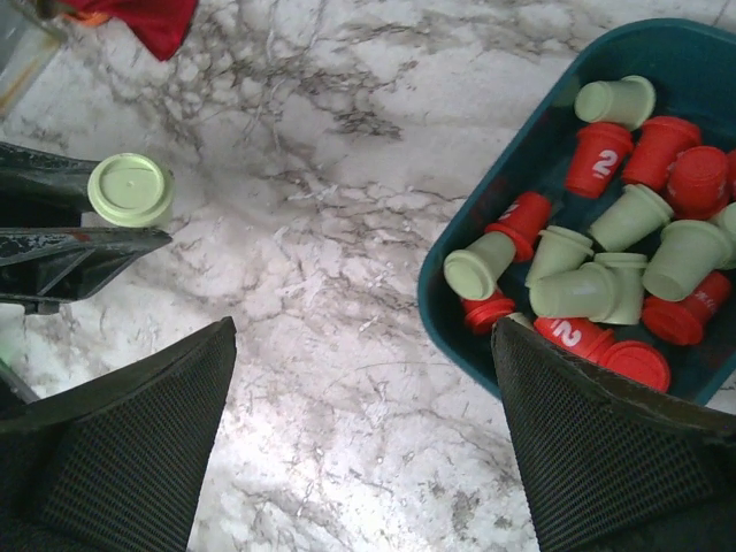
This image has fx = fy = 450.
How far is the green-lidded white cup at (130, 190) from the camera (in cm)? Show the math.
Actual size ≈ 3.4 cm
Opposite edges: (130, 153), (130, 227)
Size in pixels = 227 − 153 = 74 px
Depth = focal length × actual size ÷ size in pixels = 450 × 3.4 ÷ 74 = 20.7 cm
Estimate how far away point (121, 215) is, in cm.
20.4
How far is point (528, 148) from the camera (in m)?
0.292
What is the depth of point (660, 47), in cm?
27.7
